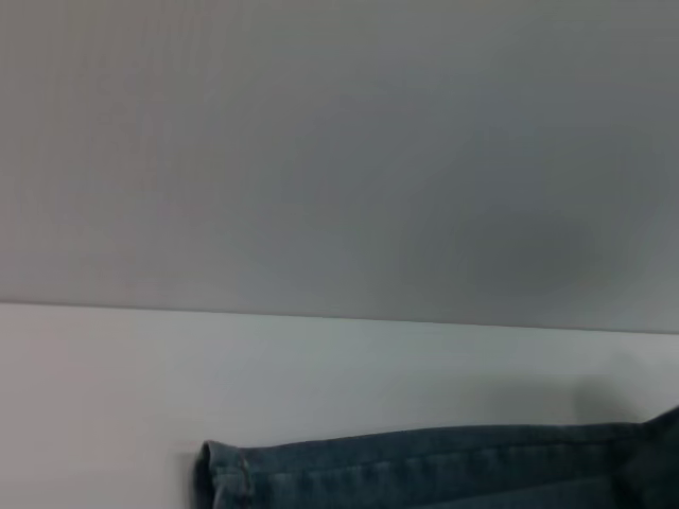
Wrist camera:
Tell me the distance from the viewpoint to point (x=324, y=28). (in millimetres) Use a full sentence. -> Point (x=324, y=28) lies at roughly 279 mm from the camera.
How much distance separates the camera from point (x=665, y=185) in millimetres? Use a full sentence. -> Point (x=665, y=185) lies at roughly 405 mm from the camera.
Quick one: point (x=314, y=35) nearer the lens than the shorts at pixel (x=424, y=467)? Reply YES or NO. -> YES
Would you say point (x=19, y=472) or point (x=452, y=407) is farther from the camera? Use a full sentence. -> As for point (x=19, y=472) and point (x=452, y=407), the farther away is point (x=452, y=407).
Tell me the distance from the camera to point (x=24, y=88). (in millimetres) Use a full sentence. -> The picture puts point (x=24, y=88) at a depth of 265 mm.
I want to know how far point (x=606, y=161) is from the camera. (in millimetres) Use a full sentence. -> Point (x=606, y=161) lies at roughly 378 mm from the camera.
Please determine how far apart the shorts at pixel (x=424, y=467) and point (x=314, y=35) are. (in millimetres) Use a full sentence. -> The actual distance between the shorts at pixel (x=424, y=467) and point (x=314, y=35) is close to 221 mm.
